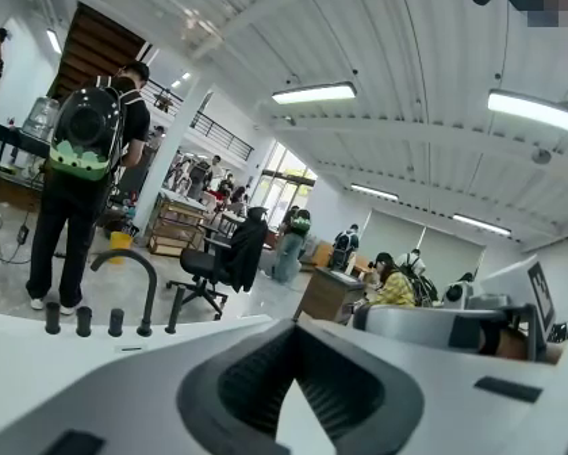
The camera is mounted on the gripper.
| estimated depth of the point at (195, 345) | 0.08 m |
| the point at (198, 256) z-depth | 2.17 m |
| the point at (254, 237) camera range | 2.16 m |
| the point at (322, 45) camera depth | 2.12 m |
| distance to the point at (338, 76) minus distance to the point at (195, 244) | -0.89 m |
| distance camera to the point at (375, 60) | 2.02 m |
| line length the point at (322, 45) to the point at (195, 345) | 3.25 m |
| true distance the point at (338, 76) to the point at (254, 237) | 2.66 m |
